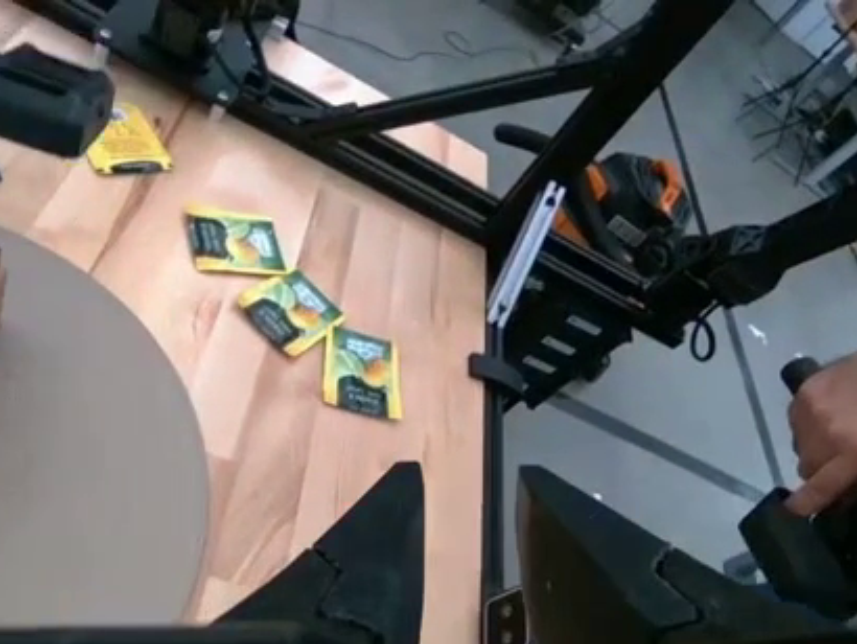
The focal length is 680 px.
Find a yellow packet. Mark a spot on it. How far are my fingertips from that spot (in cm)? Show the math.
Where the fingertips would meet: at (473, 500), depth: about 11.0 cm
Yellow packet: at (360, 366), depth: about 55.2 cm
Forward = object depth - fingertip depth = 55.2 - 11.0 = 44.2 cm
Right of the fingertips: about -5.1 cm
Down from the fingertips: about -3.2 cm
Distance = sqrt(forward^2 + right^2 + down^2) = sqrt(44.2^2 + (-5.1)^2 + (-3.2)^2) = 44.6 cm
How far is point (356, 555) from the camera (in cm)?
7.3
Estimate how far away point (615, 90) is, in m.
0.599
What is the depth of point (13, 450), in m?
0.384
